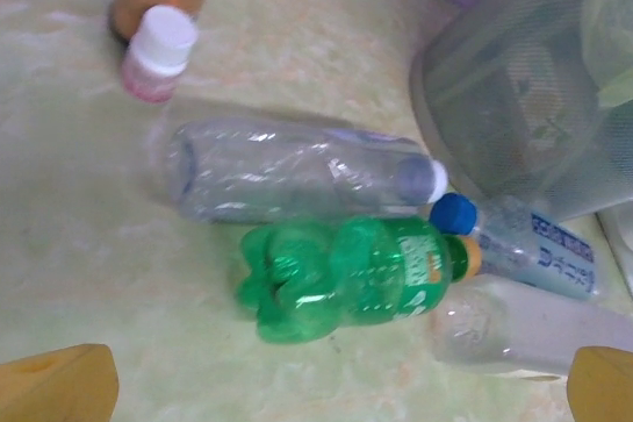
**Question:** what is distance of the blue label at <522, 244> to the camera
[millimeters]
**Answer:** 321

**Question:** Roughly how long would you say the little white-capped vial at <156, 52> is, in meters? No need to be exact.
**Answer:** 0.05

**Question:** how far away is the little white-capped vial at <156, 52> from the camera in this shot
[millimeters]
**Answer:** 221

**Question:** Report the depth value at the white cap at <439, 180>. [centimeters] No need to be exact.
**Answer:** 31

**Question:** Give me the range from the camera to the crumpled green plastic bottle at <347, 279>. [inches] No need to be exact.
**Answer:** 9

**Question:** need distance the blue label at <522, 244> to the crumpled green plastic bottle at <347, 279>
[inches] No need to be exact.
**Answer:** 6

